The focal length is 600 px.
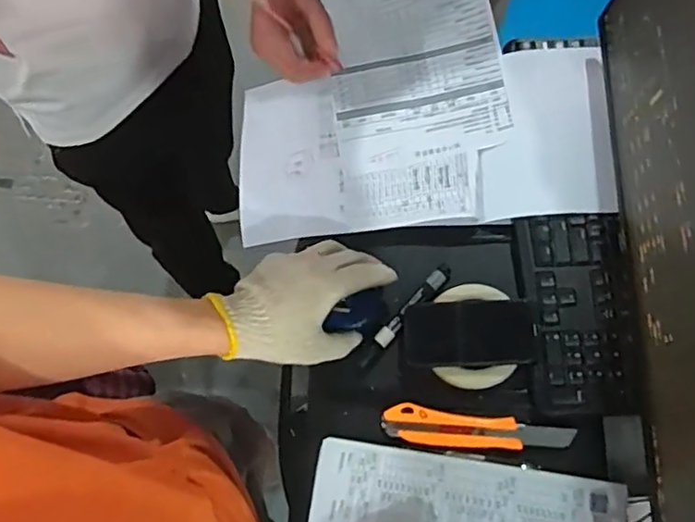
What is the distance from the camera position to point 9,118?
174.3cm

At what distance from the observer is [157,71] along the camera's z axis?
79.2 cm

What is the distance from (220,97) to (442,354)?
62.7cm

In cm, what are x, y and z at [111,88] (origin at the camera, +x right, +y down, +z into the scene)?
(-28.4, -20.8, 75.9)

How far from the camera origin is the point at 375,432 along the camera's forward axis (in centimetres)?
58.7

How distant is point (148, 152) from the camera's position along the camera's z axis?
102.1cm

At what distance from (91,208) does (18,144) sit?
25.1 cm

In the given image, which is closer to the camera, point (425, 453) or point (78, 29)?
point (425, 453)

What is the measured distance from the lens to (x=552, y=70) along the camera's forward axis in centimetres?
68.9

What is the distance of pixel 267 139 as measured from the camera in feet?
2.402

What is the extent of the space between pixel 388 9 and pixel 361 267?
0.363 meters

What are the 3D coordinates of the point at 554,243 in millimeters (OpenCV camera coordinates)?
(219, -18, 621)

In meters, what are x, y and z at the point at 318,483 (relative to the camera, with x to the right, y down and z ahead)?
(-0.028, 0.217, 0.578)

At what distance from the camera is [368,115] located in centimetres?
71.3

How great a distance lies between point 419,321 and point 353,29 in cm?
39.2

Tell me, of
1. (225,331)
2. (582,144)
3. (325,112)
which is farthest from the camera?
(325,112)

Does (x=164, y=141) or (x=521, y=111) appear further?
(x=164, y=141)

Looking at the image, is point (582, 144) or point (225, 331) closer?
point (225, 331)

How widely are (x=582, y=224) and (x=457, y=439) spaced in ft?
0.857

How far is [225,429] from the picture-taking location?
2.352ft

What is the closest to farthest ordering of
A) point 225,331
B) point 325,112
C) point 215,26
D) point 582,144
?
point 225,331
point 582,144
point 325,112
point 215,26

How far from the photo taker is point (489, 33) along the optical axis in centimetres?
71.5

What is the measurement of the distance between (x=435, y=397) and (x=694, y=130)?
1.310ft
